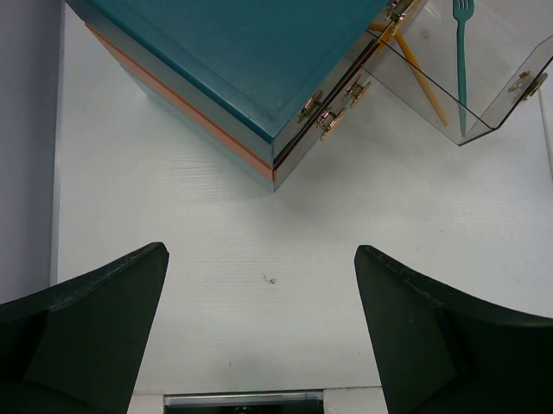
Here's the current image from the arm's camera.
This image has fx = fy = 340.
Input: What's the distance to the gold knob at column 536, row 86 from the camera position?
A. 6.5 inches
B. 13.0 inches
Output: B
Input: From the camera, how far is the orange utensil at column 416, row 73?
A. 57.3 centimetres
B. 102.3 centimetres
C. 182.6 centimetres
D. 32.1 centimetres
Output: D
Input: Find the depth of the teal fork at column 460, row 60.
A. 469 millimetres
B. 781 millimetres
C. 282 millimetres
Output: A
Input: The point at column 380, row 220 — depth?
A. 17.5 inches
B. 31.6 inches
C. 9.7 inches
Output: A
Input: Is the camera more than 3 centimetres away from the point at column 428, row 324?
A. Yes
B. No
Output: A
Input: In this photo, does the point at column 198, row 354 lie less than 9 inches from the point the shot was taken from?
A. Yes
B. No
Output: B
